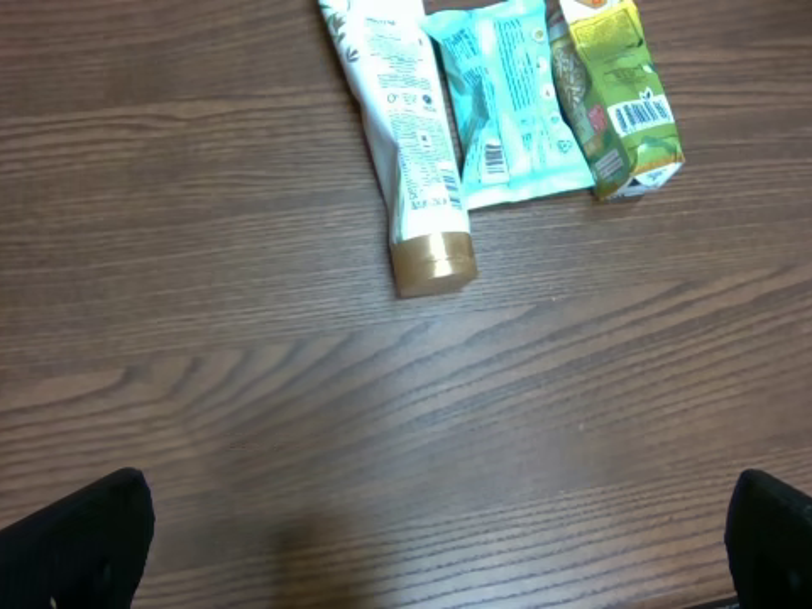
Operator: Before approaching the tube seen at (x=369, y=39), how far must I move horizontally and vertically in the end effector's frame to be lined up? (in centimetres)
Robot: 3.6 centimetres to the left and 7.1 centimetres up
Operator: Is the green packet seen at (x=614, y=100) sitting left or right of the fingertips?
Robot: right
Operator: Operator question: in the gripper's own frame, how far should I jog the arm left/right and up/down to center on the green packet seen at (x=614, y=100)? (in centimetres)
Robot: 10.7 centimetres to the right and 3.9 centimetres up
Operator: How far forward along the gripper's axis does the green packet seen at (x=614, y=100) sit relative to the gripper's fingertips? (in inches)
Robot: 10.5 inches
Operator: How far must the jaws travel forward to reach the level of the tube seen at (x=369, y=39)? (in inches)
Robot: 11.5 inches
